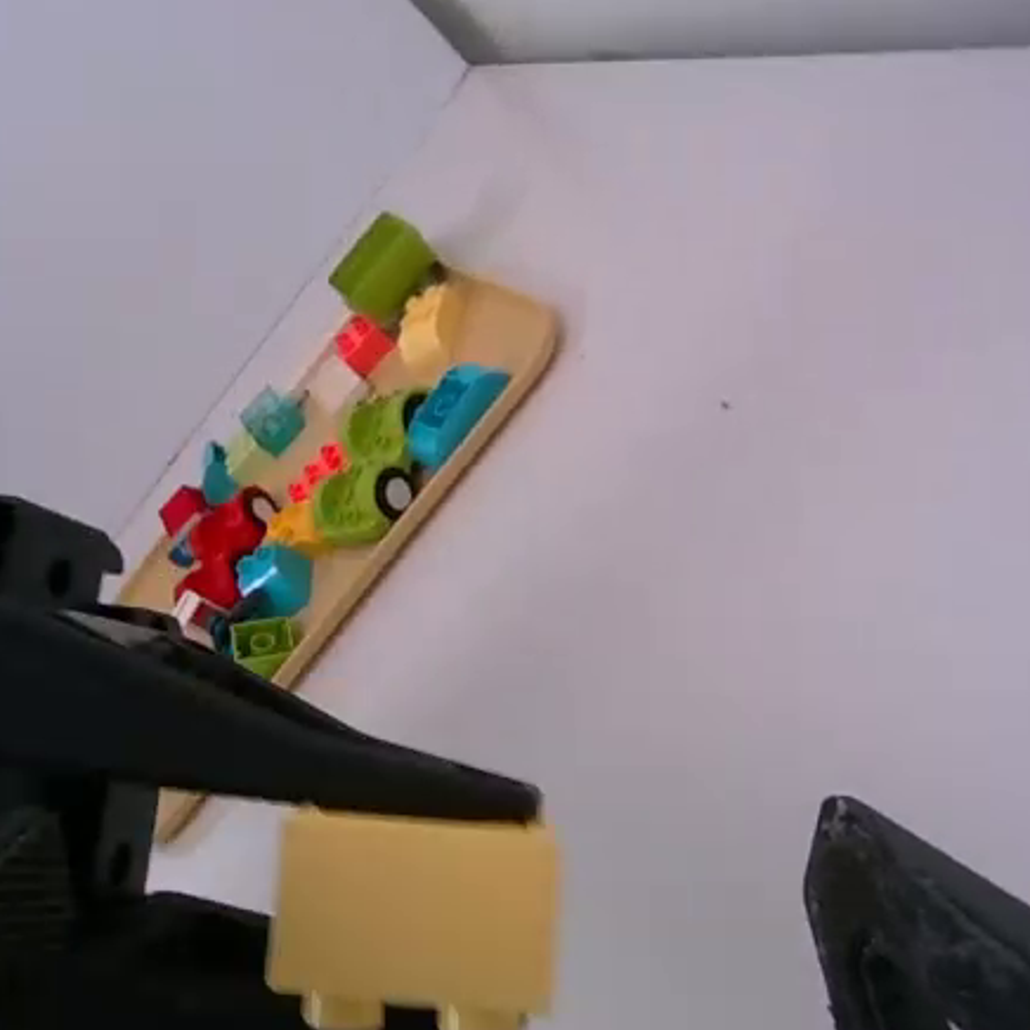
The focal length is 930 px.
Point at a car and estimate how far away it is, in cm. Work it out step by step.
Position in the image: (466, 390)
Endpoints: (413, 458), (485, 367)
Span in pixels = √((485 - 413)² + (458 - 367)²) = 116 px
Physical span ≈ 6.0 cm
Depth = focal length · physical span / span in pixels = 930 · 6.0 / 116 = 48.1 cm
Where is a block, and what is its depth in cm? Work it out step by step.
Position in the image: (400, 910)
Endpoints: (275, 919), (553, 939)
Span in pixels = √((553 - 275)² + (939 - 919)²) = 279 px
Physical span ≈ 3.2 cm
Depth = focal length · physical span / span in pixels = 930 · 3.2 / 279 = 10.7 cm
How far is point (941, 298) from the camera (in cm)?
33.0
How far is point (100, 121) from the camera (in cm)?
70.3
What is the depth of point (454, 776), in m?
0.121
